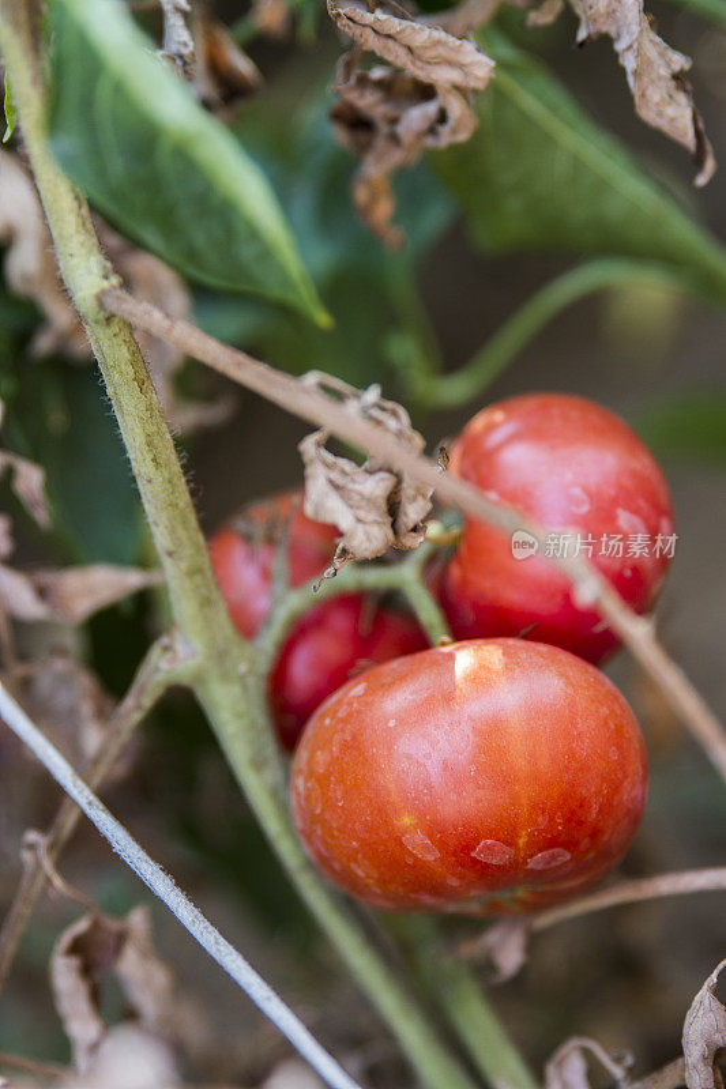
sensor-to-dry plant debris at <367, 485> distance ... 0.30 metres
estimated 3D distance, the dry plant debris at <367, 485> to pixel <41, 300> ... 0.11 metres
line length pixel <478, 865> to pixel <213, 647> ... 0.07 metres
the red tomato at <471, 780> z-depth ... 0.29 metres
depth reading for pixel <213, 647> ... 0.33 metres
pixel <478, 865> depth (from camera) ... 0.30 metres
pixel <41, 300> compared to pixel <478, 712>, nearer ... pixel <478, 712>
